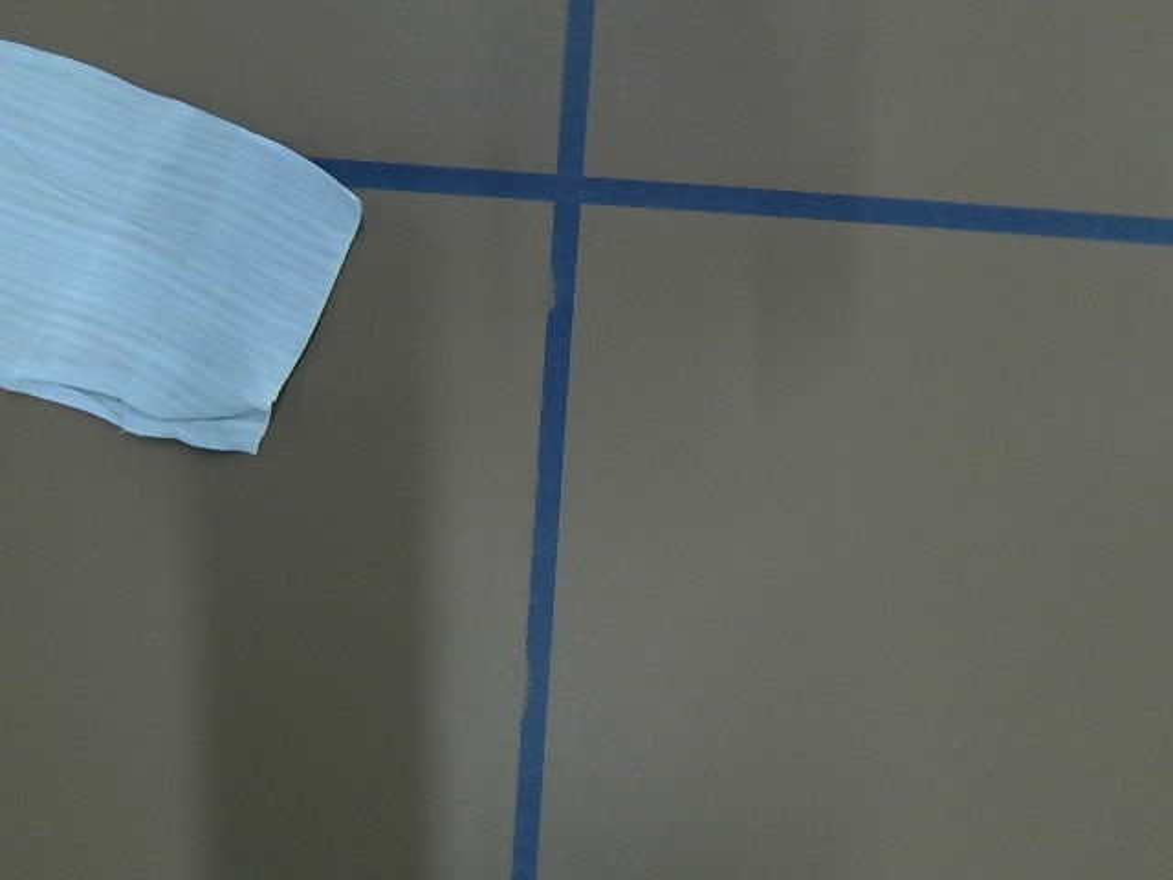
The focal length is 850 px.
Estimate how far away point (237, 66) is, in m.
0.310
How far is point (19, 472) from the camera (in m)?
0.320
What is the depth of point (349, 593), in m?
0.327
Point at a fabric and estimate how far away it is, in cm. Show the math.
Pixel: (173, 246)
Edge pixels: (82, 409), (188, 106)
Size in the image = sqrt((188 - 82)^2 + (409 - 106)^2) = 321 px
Actual size ≈ 11.9 cm
Depth = focal length * actual size / size in the image = 850 * 11.9 / 321 = 31.5 cm
